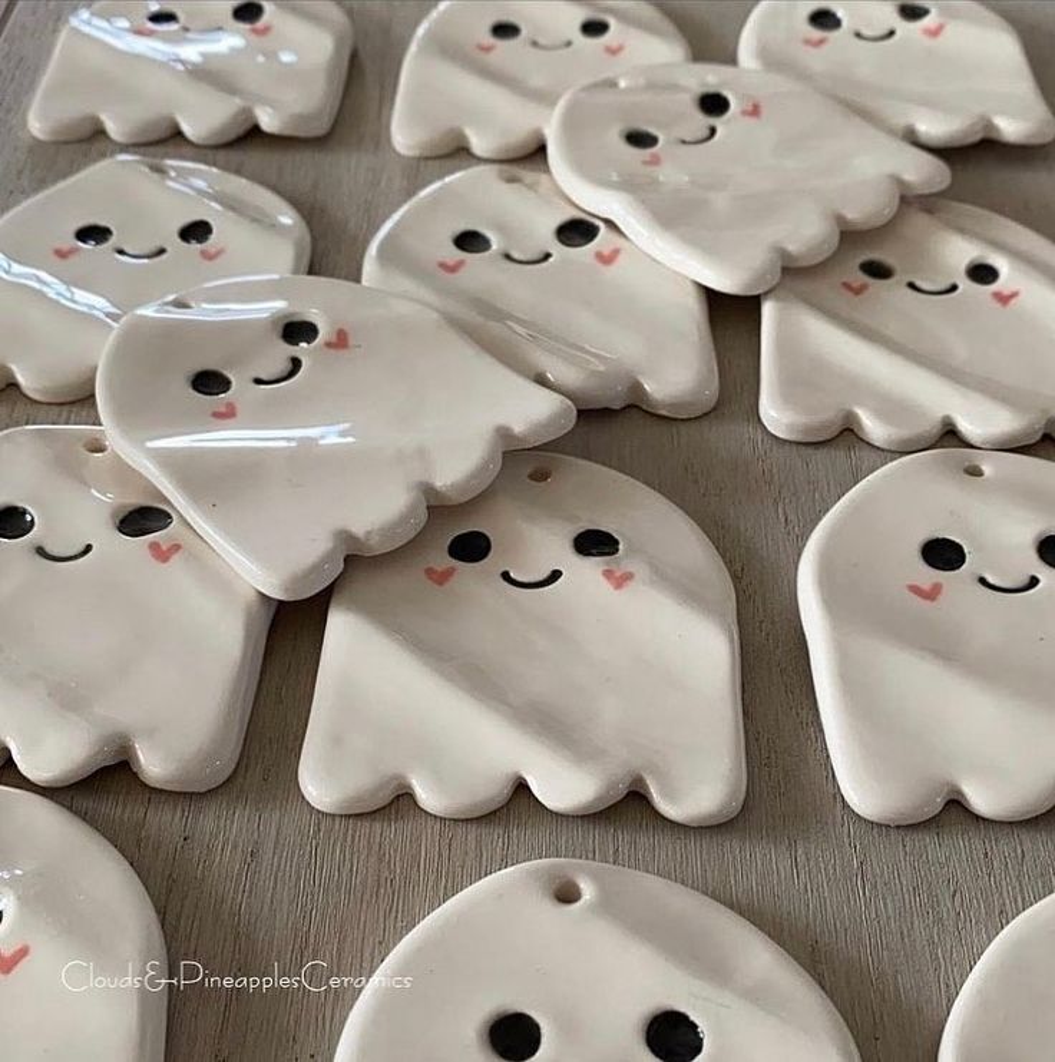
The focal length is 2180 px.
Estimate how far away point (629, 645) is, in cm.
34.5
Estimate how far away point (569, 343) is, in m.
0.390
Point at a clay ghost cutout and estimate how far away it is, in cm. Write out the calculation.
Location: (592, 976)
Endpoints: (377, 972), (820, 989)
Size in the image = √((820 − 377)² + (989 − 972)²) = 443 px
Actual size ≈ 6.2 cm
Distance from the camera = focal length × actual size / size in the image = 2180 × 6.2 / 443 = 30.5 cm
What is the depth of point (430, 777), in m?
0.331
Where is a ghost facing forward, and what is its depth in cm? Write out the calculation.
Location: (536, 659)
Endpoints: (317, 694), (734, 625)
Size in the image = √((734 − 317)² + (694 − 625)²) = 423 px
Actual size ≈ 6.6 cm
Distance from the camera = focal length × actual size / size in the image = 2180 × 6.6 / 423 = 34.0 cm
